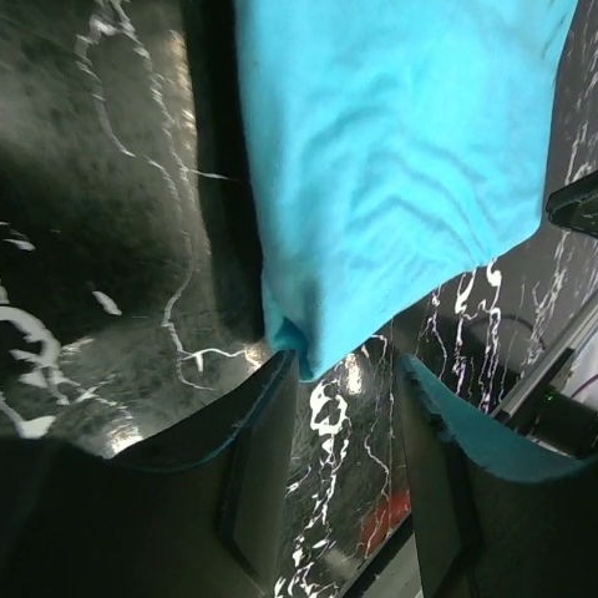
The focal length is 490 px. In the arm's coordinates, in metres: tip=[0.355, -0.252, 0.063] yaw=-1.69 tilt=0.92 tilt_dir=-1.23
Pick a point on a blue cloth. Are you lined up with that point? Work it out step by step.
Blue cloth: at (396, 115)
Spot straight below the gripper: (243, 312)
Gap right in the picture ≈ 0.062 m
Gap up in the picture ≈ 0.065 m
Picture right, in the arm's axes = (cos(yaw), sin(yaw)) = (cos(-1.69), sin(-1.69)) = (-0.119, -0.993)
Picture up, in the arm's axes = (-sin(yaw), cos(yaw)) = (0.993, -0.119)
Move = gap right × picture right + gap up × picture up = 0.062 × (-0.119, -0.993) + 0.065 × (0.993, -0.119) = (0.057, -0.069) m
Target = tip + move = (0.355, -0.252) + (0.057, -0.069) = (0.412, -0.321) m
Length of the move = √(0.057² + (-0.069)²) = 0.089 m
Lined up (within 0.02 m)? 0.089 ≥ 0.02, so no
